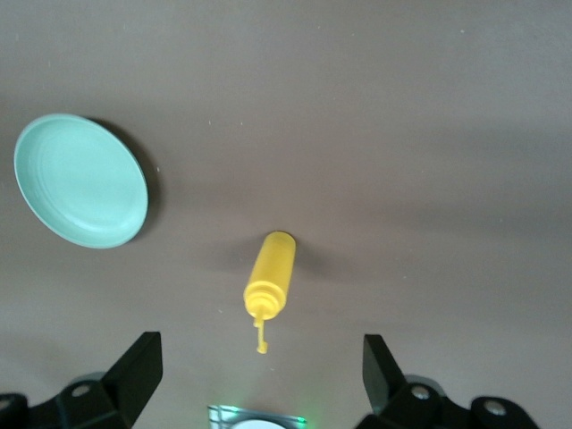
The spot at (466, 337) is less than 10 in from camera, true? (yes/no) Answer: No.
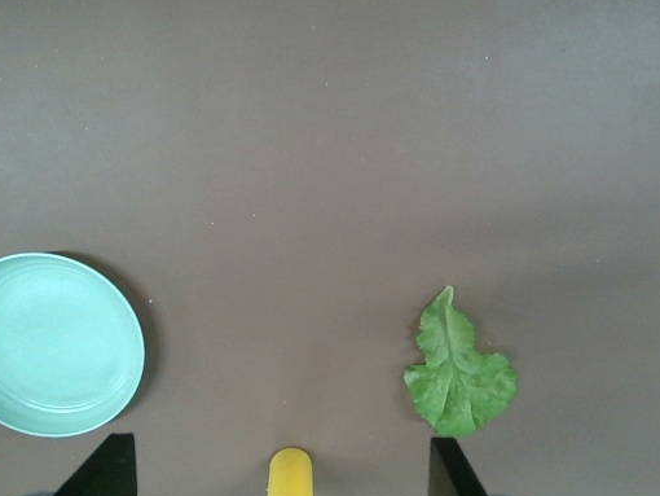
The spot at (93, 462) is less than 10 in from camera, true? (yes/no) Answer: Yes.
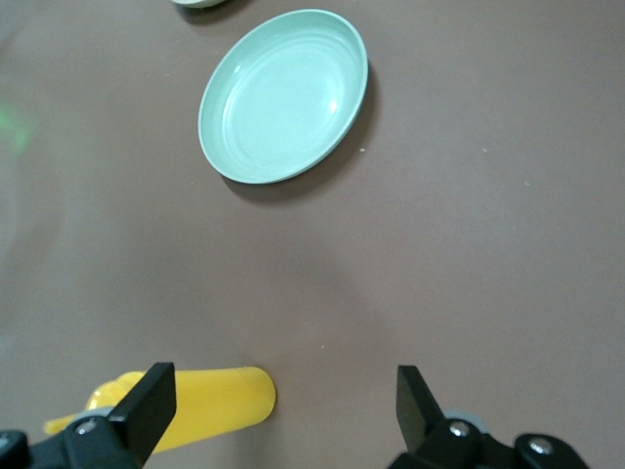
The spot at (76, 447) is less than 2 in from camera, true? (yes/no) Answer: No.
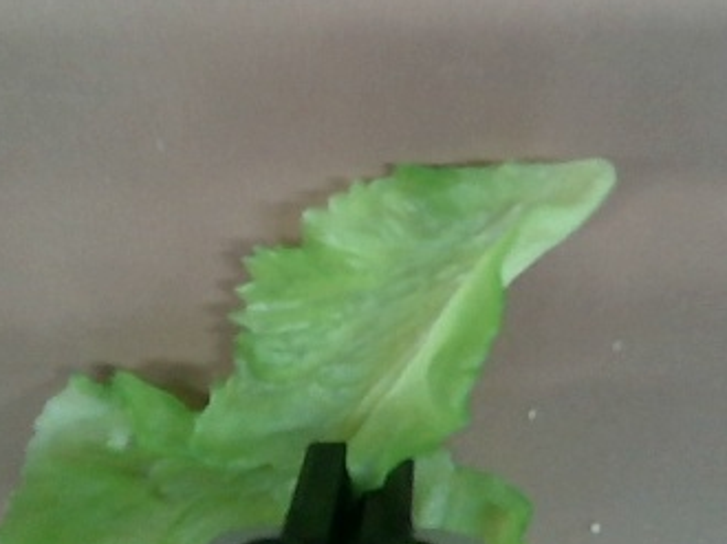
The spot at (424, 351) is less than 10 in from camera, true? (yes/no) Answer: Yes.
